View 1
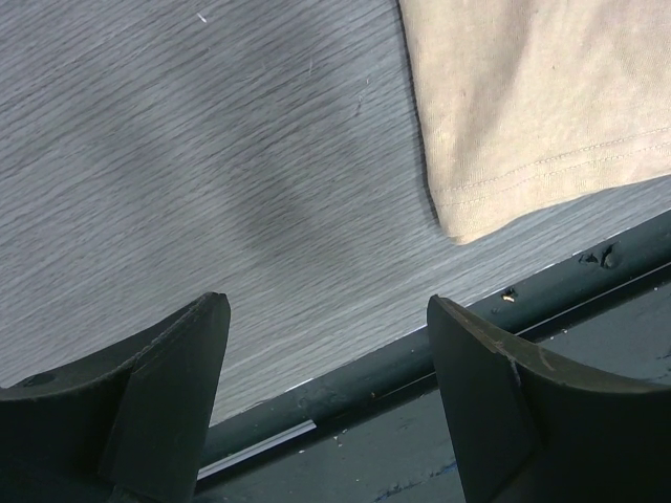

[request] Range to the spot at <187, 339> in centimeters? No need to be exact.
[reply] Depth: 11cm.
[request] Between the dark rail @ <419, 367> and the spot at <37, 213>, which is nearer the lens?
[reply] The closer one is the spot at <37, 213>.
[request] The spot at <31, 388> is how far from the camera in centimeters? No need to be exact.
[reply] Depth: 6cm.
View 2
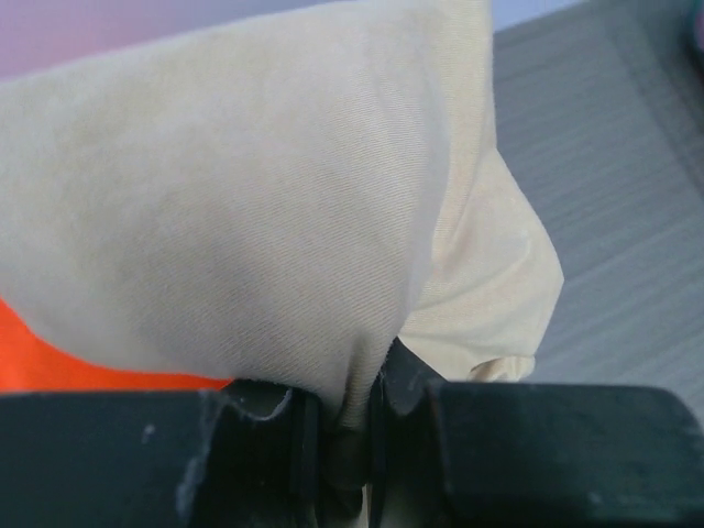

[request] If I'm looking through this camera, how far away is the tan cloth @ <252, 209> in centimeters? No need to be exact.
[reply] Approximately 11cm.
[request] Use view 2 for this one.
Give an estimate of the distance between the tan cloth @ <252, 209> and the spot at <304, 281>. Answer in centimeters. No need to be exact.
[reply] That's roughly 2cm.
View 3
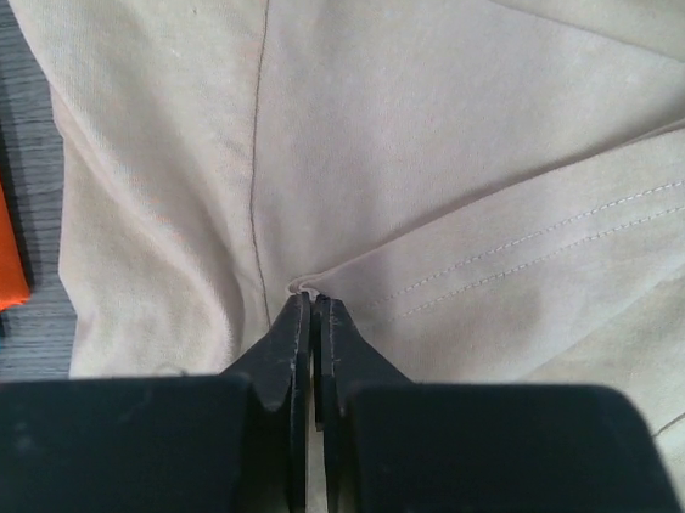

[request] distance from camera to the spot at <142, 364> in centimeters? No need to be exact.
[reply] Approximately 16cm.
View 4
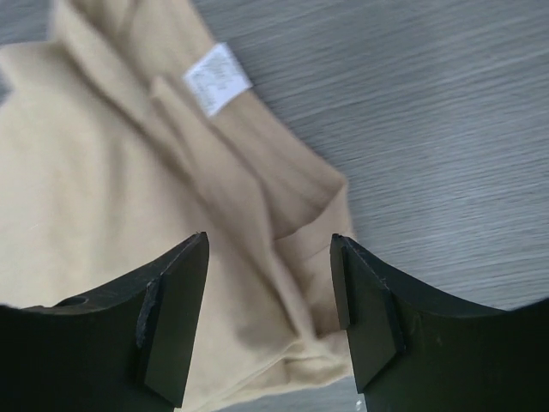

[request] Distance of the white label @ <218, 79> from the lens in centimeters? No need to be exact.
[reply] 19cm.
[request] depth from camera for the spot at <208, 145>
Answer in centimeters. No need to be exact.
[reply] 19cm from the camera.
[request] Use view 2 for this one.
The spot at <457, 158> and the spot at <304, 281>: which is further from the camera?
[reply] It's the spot at <457, 158>.
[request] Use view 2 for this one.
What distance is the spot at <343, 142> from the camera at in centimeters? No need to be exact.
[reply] I'd say 12cm.
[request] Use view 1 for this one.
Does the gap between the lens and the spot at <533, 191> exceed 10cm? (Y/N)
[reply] Y
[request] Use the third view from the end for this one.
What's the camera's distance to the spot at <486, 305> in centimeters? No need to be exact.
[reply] The spot at <486, 305> sits about 18cm away.
